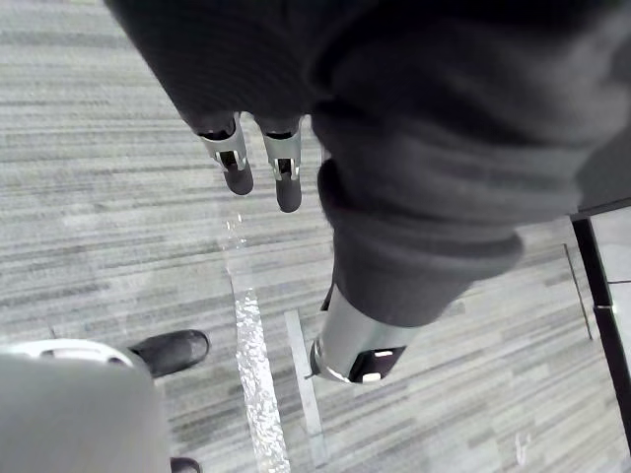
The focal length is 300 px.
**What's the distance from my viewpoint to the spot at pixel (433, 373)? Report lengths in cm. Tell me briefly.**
Roughly 72.4 centimeters from the viewpoint.

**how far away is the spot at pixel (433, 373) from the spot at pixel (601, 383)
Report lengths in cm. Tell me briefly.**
Close to 72.8 centimeters.

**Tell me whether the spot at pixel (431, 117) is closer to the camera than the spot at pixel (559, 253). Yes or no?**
yes

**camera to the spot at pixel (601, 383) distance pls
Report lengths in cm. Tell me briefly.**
Roughly 98.7 centimeters from the viewpoint.

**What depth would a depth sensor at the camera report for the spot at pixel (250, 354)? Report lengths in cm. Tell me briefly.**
Estimated at 58.2 centimeters.

